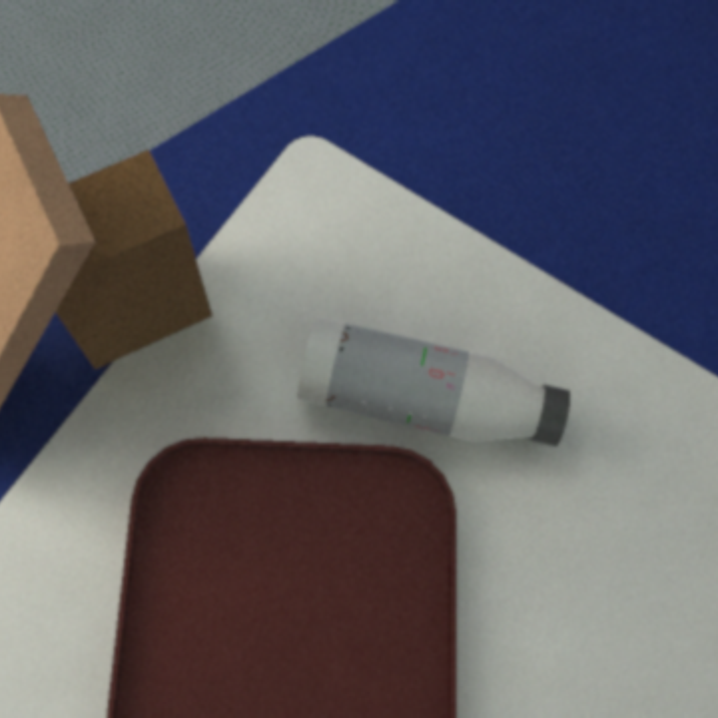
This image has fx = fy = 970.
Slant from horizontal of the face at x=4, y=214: 56 degrees
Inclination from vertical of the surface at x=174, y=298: 0 degrees
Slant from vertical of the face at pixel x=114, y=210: 90 degrees
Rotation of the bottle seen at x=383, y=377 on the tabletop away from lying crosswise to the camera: 13 degrees
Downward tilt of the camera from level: 71 degrees
